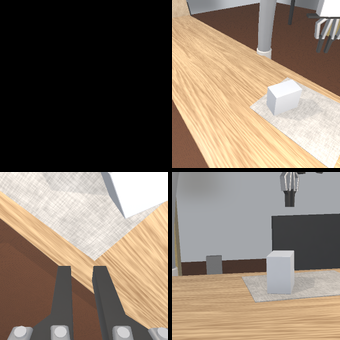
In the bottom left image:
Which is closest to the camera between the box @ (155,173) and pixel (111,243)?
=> Comparing the box @ (155,173) and pixel (111,243), the smaller distance from the camera belongs to the box @ (155,173).
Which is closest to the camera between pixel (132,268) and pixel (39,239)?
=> Comparing pixel (132,268) and pixel (39,239), the smaller distance from the camera belongs to pixel (39,239).
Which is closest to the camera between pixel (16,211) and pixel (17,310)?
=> Comparing pixel (16,211) and pixel (17,310), the smaller distance from the camera belongs to pixel (16,211).
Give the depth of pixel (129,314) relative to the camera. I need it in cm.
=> The depth of pixel (129,314) is 47.6cm.
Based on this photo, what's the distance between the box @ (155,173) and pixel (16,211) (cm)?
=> From the box @ (155,173) to pixel (16,211) it is 21.1cm.
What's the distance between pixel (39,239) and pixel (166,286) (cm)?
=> The distance of pixel (39,239) from pixel (166,286) is about 29.9cm.
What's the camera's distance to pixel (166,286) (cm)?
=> Pixel (166,286) has a depth from the camera of 42.7cm.
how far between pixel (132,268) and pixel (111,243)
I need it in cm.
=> In the real scene, pixel (132,268) and pixel (111,243) are separated by 8.2cm, point to point.
